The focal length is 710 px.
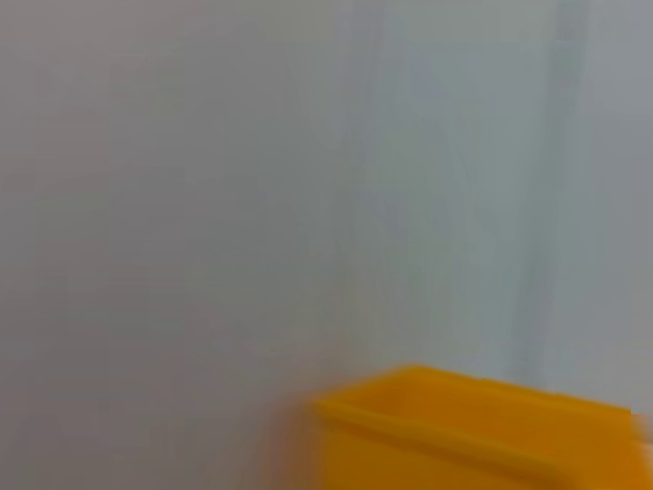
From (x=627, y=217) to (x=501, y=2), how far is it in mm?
289

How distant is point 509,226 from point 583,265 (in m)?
0.114

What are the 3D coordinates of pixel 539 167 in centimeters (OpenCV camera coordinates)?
(23.3, -8.5, 78.0)

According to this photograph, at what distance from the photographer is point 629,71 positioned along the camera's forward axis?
788mm

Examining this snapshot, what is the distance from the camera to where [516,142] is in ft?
2.506

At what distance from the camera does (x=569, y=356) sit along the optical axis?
0.847 m

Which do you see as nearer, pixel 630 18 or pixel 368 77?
pixel 368 77

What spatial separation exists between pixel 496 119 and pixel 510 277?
0.652 feet

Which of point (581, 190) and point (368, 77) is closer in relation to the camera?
point (368, 77)

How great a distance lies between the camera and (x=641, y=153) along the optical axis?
0.787m

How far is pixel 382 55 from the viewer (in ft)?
1.782

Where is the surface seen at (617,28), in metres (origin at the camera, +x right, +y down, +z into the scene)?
(0.319, -0.238, 0.788)

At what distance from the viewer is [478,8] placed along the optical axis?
25.70 inches

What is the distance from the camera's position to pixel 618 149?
80.1 centimetres

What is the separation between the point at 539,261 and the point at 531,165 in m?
0.115

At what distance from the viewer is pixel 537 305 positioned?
846 millimetres

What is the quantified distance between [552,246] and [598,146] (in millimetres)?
124

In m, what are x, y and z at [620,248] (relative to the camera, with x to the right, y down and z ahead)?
(0.333, 0.004, 0.810)

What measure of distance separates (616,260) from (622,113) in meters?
0.165

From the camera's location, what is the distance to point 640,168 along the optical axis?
2.584 ft
